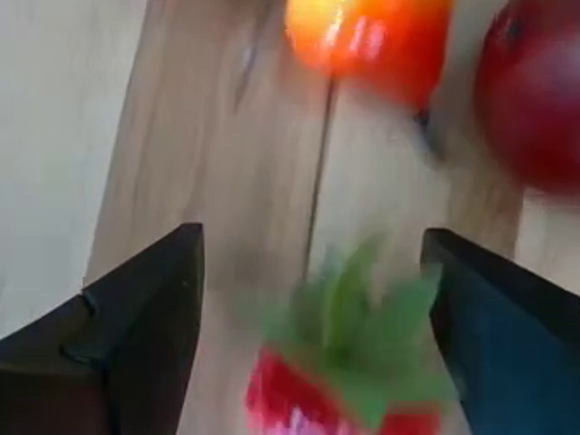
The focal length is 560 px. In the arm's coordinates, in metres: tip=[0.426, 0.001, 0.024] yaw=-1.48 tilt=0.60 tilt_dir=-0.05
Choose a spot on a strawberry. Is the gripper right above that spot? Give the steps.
Strawberry: at (338, 384)
Going straight down, the gripper lands at: (313, 263)
Gap right in the image ≈ -0.001 m
Gap up in the image ≈ -0.020 m
Image right, in the arm's axes = (cos(yaw), sin(yaw)) = (cos(-1.48), sin(-1.48)) = (0.091, -0.996)
Image up, in the arm's axes = (-sin(yaw), cos(yaw)) = (0.996, 0.091)
Move = gap right · image right + gap up · image up = -0.001 · (0.091, -0.996) + (-0.020) · (0.996, 0.091) = (-0.020, -0.001) m
New position = tip + move = (0.426, 0.001) + (-0.020, -0.001) = (0.406, 0.000) m
Length of the move = √((-0.020)² + (-0.001)²) = 0.02002 m
Lined up (within 0.02 m)? 0.02002 ≥ 0.02, so no
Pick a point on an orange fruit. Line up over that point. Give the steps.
Orange fruit: at (374, 6)
Going straight down, the gripper lands at: (313, 263)
Gap right in the image ≈ 0.007 m
Gap up in the image ≈ 0.042 m
Image right, in the arm's axes = (cos(yaw), sin(yaw)) = (cos(-1.48), sin(-1.48)) = (0.091, -0.996)
Image up, in the arm's axes = (-sin(yaw), cos(yaw)) = (0.996, 0.091)
Move = gap right · image right + gap up · image up = 0.007 · (0.091, -0.996) + 0.042 · (0.996, 0.091) = (0.042, -0.003) m
New position = tip + move = (0.426, 0.001) + (0.042, -0.003) = (0.468, -0.002) m
Length of the move = √(0.042² + (-0.003)²) = 0.042 m
Lined up already (within 0.02 m)? 0.042 ≥ 0.02, so no
